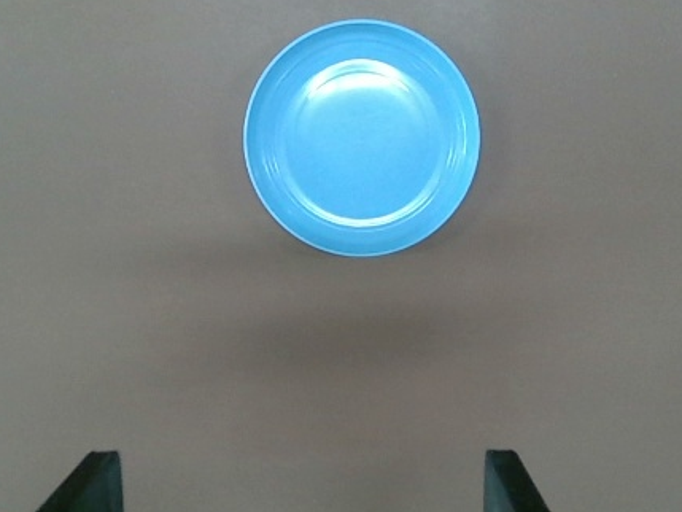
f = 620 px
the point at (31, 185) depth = 21.4 inches.
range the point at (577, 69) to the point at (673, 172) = 5.0 inches.
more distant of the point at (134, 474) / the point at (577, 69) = The point at (134, 474).
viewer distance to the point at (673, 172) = 21.1 inches.
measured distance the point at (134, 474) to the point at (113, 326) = 6.0 inches.
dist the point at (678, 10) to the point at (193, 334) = 20.1 inches.
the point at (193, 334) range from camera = 22.7 inches.
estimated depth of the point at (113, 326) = 22.6 inches.
